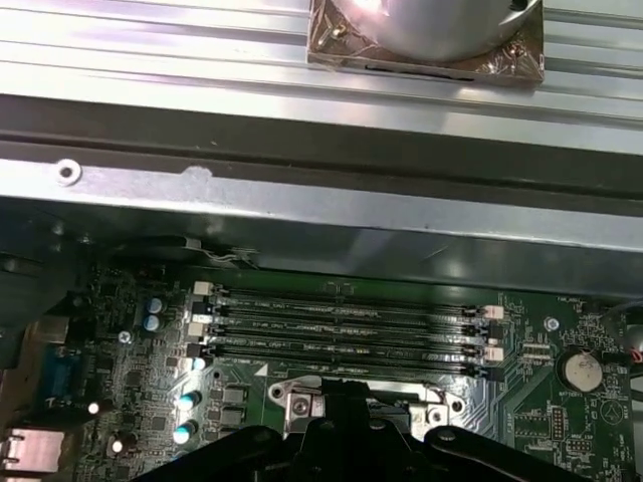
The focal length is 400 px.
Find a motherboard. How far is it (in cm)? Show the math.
Location: (179, 356)
Edges: (43, 372), (628, 372)
Apparent size = 628 - 43 = 585 px
Actual size ≈ 31.2 cm
Depth = focal length * actual size / apparent size = 400 * 31.2 / 585 = 21.3 cm
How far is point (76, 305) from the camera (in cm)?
20.9
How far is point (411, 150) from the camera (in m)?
0.073
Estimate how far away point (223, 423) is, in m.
0.201
